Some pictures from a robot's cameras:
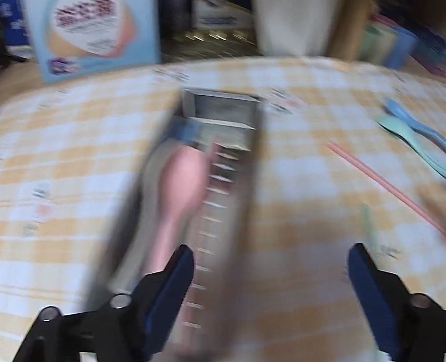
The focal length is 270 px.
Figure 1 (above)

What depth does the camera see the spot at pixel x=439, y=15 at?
49.9 cm
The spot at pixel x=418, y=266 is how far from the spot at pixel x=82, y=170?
36.9 cm
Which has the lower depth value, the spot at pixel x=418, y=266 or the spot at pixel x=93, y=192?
The spot at pixel x=418, y=266
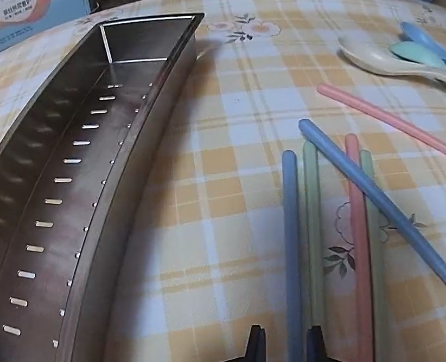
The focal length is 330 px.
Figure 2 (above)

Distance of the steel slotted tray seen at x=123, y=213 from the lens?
15.6 cm
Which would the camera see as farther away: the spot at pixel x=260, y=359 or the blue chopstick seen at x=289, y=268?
The blue chopstick seen at x=289, y=268
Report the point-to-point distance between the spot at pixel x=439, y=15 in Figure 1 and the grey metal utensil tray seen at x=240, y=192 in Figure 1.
83.0 cm
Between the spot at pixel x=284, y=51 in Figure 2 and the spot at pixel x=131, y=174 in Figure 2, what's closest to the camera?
The spot at pixel x=131, y=174 in Figure 2
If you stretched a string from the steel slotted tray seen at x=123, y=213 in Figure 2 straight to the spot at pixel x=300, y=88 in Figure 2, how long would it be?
15.9 cm
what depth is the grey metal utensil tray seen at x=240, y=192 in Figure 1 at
26.4 cm
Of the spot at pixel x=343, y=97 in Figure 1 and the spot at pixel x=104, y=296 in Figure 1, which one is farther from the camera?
The spot at pixel x=343, y=97 in Figure 1
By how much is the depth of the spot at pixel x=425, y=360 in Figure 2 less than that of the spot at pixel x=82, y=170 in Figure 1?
16.5 cm
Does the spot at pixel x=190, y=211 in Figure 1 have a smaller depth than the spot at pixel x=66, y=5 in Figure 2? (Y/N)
Y
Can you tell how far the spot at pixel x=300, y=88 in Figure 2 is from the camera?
24.2 cm
